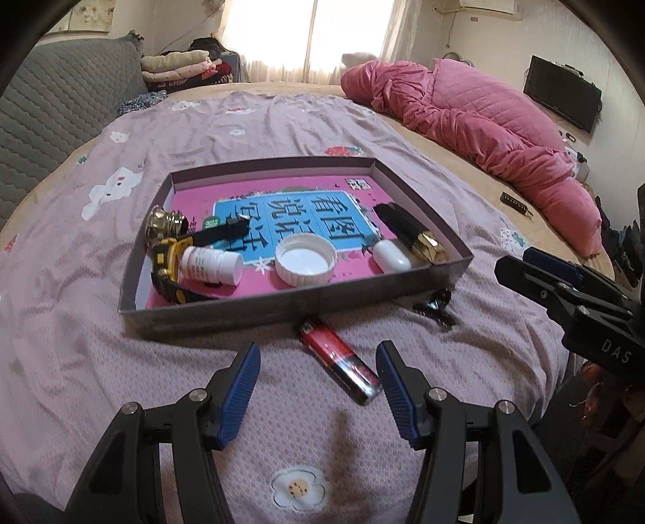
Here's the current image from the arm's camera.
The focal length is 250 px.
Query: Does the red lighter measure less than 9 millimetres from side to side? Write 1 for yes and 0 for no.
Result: 0
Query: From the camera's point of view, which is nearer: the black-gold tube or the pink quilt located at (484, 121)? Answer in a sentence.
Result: The nearer to the camera, of the black-gold tube and the pink quilt, is the black-gold tube.
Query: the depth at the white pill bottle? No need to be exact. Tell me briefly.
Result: The white pill bottle sits 170 millimetres from the camera.
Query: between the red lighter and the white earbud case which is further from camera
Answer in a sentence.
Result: Between the red lighter and the white earbud case, the more distant from the lens is the white earbud case.
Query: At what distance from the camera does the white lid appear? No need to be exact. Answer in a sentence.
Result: The distance between the camera and the white lid comes out to 197 millimetres.
